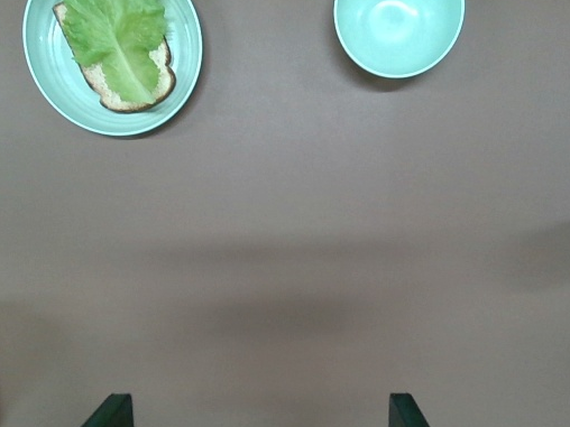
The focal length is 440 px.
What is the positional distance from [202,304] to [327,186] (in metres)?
0.22

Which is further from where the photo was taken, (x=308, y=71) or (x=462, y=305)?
(x=462, y=305)

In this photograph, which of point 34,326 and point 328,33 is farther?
point 34,326

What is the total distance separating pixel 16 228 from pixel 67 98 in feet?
0.59

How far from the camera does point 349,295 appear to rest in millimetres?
557

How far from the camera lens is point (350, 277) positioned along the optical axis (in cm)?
55.4

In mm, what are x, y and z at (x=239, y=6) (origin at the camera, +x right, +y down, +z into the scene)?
(-52, -238, 513)

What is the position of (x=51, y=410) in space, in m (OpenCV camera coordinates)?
(-0.324, 0.273, 0.585)

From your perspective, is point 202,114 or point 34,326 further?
point 34,326

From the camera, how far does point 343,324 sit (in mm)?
562

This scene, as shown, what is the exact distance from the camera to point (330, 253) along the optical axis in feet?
1.80

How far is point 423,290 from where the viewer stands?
0.56m

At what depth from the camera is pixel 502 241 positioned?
545 millimetres

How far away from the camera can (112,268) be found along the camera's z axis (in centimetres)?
55.6

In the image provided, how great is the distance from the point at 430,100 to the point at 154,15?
0.33m

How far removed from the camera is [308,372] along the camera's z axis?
0.57 metres

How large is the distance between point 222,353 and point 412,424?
0.48 metres

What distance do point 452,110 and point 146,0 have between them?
370 millimetres

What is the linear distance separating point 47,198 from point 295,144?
317 millimetres

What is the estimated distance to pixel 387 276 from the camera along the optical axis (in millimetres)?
553

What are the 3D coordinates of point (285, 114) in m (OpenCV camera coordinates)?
(0.001, -0.117, 0.528)
